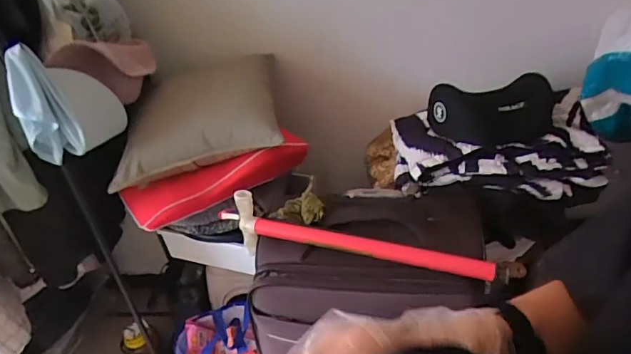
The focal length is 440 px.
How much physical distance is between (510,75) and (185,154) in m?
0.79

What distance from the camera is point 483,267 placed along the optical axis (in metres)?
0.80

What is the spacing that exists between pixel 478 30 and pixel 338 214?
444 millimetres

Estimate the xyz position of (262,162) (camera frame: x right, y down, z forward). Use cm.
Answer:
(-12.4, -3.3, 103.3)

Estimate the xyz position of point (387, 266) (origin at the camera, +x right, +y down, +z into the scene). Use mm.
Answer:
(138, 171, 848)

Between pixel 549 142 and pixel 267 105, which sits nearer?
pixel 549 142

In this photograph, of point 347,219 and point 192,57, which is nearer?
point 347,219

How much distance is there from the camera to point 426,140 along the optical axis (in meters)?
1.04

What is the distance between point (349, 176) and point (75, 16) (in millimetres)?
910

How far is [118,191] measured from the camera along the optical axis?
3.279 feet

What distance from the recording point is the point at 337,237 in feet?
2.89

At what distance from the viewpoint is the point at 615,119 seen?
3.131 feet

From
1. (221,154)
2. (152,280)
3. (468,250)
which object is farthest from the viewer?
(152,280)

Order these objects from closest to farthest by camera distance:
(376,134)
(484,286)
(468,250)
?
(484,286) < (468,250) < (376,134)

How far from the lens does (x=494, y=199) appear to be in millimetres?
1010

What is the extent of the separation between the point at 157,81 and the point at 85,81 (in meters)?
0.30

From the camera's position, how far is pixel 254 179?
1066mm

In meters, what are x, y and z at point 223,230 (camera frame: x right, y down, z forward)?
(-0.222, 0.129, 1.077)

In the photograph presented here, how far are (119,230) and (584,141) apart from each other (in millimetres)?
1435

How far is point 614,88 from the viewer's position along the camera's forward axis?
34.92 inches

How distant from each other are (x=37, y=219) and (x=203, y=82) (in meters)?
0.54

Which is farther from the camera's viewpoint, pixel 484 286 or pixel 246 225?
pixel 246 225

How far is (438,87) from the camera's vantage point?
103.1cm
